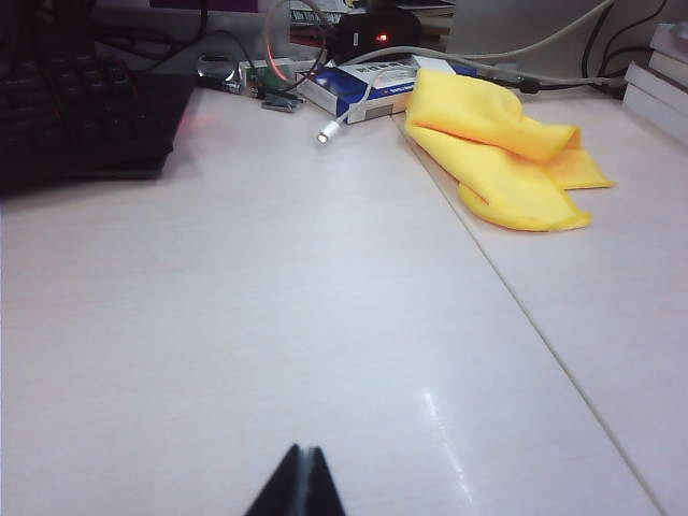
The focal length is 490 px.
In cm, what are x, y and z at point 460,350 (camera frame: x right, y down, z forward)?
(6.3, 5.3, 28.4)

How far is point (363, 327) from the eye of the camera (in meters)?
0.292

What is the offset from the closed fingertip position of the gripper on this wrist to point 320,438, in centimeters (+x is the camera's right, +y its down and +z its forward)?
(-0.6, 4.8, 13.9)

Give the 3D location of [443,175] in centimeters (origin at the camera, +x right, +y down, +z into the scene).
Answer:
(8.2, -7.6, 44.5)

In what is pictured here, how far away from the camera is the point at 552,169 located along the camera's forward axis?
0.454 m

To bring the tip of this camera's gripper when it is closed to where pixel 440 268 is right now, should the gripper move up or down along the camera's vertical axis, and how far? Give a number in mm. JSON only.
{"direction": "up", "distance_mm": 32}

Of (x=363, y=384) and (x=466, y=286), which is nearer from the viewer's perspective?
(x=363, y=384)

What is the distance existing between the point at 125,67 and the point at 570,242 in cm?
40.5

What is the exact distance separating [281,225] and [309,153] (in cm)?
11.8

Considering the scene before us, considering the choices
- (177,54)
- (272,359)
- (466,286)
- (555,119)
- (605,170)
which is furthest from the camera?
(555,119)

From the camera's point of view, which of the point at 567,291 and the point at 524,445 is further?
the point at 567,291

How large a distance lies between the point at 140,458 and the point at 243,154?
289mm

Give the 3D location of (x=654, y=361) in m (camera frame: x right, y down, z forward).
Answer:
(0.179, 0.061, 0.291)

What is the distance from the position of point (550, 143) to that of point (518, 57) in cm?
26.3

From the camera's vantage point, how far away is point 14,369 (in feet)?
0.814

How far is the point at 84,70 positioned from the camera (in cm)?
41.4

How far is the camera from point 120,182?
38.8 centimetres

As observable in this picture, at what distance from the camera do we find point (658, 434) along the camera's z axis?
25.2 centimetres

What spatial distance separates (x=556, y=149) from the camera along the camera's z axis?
1.429 ft

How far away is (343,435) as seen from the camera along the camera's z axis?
23.6 centimetres

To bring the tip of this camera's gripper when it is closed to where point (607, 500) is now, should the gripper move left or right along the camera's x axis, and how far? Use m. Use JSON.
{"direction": "right", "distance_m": 0.125}

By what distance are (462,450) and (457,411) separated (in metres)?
0.022

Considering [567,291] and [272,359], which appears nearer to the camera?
[272,359]

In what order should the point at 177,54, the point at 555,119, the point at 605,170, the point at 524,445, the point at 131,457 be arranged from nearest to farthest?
the point at 131,457 < the point at 524,445 < the point at 605,170 < the point at 177,54 < the point at 555,119

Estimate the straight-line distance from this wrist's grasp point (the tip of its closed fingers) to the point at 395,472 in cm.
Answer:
14.6

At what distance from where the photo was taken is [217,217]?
14.33 inches

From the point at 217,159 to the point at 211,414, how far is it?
0.842 ft
